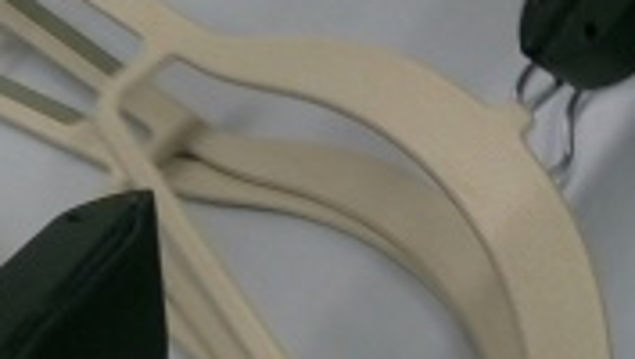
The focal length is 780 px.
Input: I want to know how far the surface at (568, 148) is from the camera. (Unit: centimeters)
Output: around 21.5 centimeters
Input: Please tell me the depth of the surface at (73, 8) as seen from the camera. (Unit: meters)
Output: around 0.260 meters
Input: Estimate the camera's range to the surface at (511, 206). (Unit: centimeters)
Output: around 15.1 centimeters
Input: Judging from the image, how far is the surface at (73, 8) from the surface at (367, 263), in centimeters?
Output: around 13.3 centimeters
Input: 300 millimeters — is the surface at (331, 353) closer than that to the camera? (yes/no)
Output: yes
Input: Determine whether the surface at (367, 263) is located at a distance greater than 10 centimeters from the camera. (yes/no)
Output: yes
